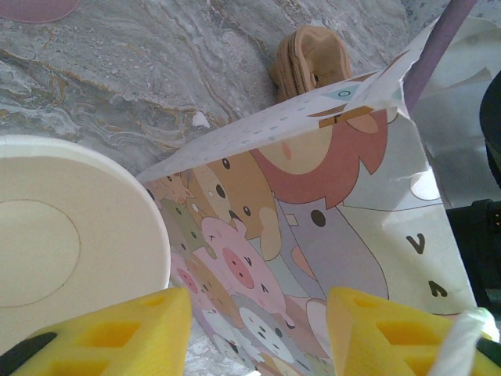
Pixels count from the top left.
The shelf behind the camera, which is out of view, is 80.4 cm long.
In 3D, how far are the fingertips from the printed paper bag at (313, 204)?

Roughly 4.3 centimetres.

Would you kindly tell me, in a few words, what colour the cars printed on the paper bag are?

It shows cartoon animals, not cars.

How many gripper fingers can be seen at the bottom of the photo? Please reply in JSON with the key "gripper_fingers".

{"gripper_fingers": 2}

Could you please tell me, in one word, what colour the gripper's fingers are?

Yellow

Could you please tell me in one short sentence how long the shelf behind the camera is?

The shelf is 80.4 cm long.

